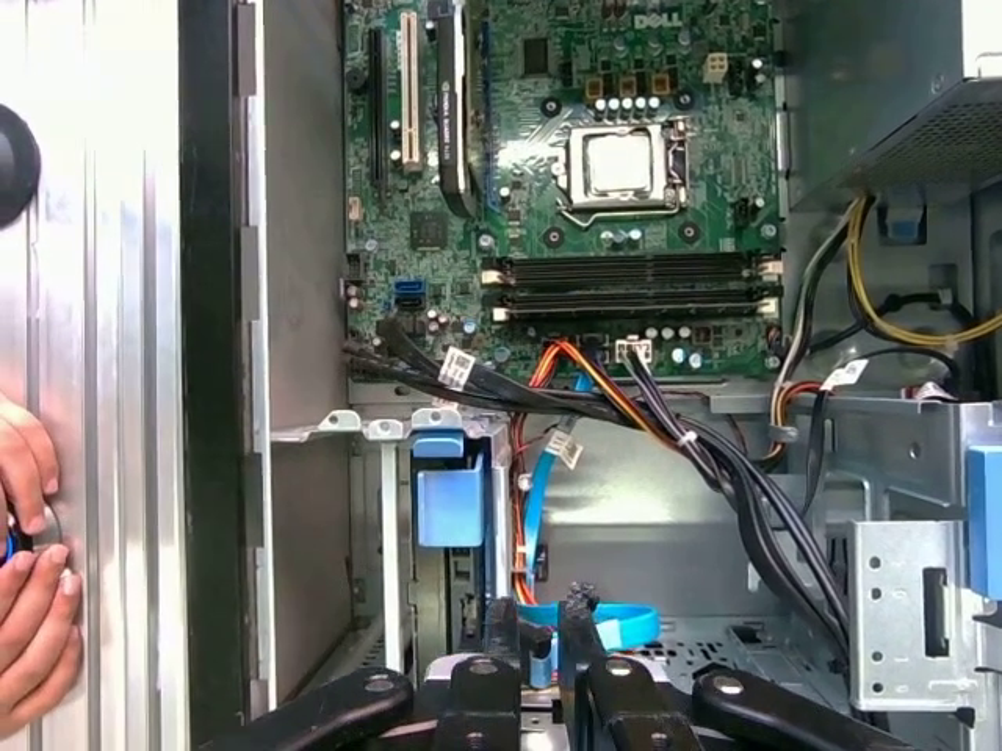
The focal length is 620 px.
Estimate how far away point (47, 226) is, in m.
0.390
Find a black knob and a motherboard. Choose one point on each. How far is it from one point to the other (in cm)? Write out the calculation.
Black knob: pixel (16, 180), depth ≈ 38.7 cm
Motherboard: pixel (565, 176), depth ≈ 34.9 cm
Gap in the image plane ≈ 34.3 cm
Depth gap = 38.7 - 34.9 = 3.8 cm
Straight-line distance = √(gap in the image plane² + depth gap²) = √(34.3² + 3.8²) = 34.5 cm
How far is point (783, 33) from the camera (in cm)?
34.7
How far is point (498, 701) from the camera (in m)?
0.096
